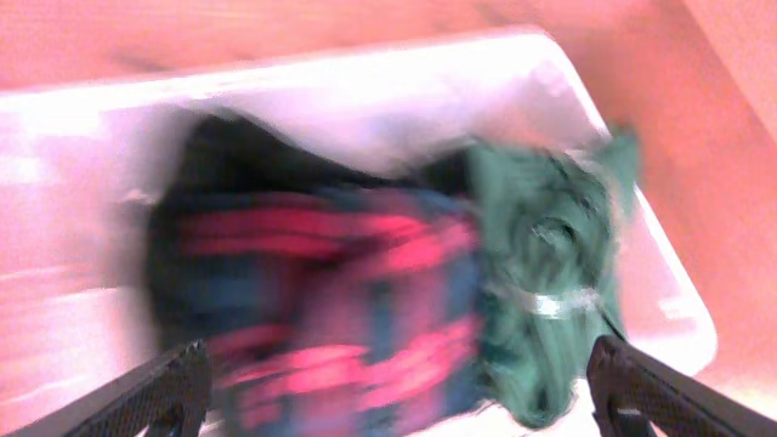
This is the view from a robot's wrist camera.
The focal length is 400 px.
Prompt: Determine if the end effector, advanced 20 cm along its pointing direction, would still be short of the green garment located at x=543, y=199.
Response: No

Prompt: Relative to the gripper, how far over to the left or right is the green garment? Measure in cm. A rough figure will do.
Response: Right 10 cm

